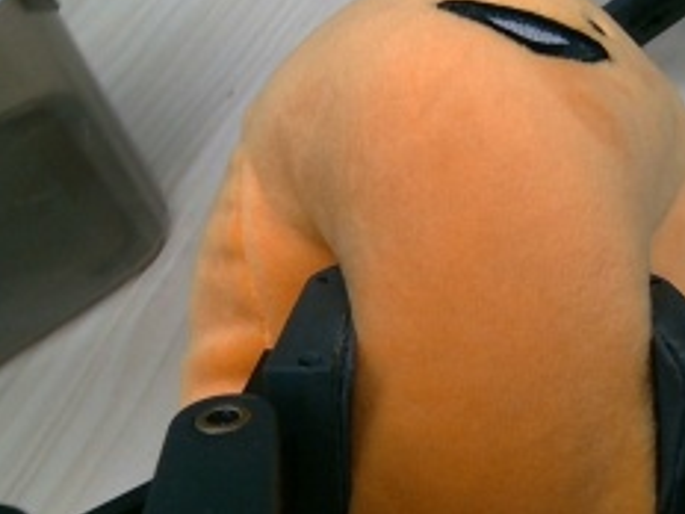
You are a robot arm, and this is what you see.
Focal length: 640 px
farther object (point <98, 420> | point <509, 208>)	point <98, 420>
point <426, 512> distance from lens	7.7 cm
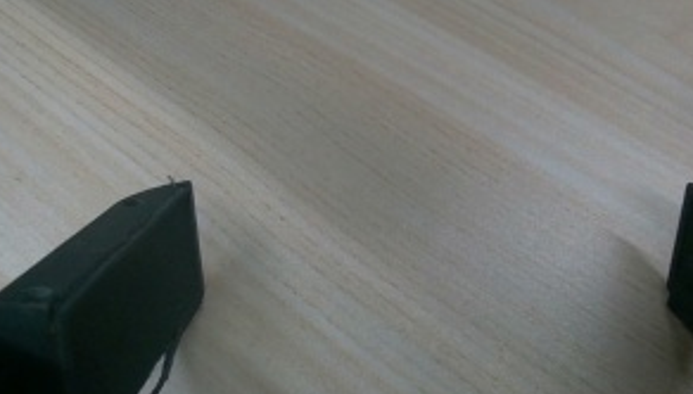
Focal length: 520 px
farther object (point <352, 160> | point <580, 366>)	point <352, 160>
point <141, 259> distance from lens	7.0 cm
